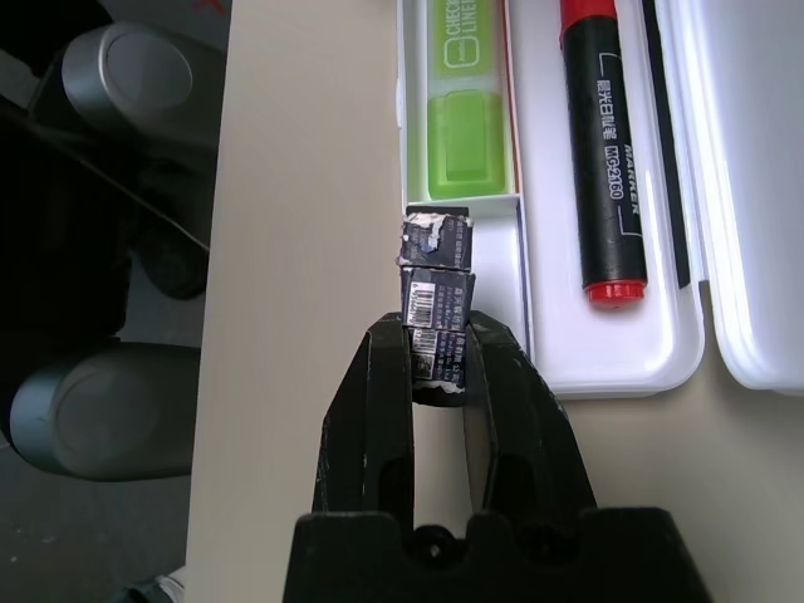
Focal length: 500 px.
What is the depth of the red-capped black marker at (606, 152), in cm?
14.7
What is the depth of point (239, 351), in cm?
17.4
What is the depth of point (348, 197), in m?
0.18
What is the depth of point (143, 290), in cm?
101.7
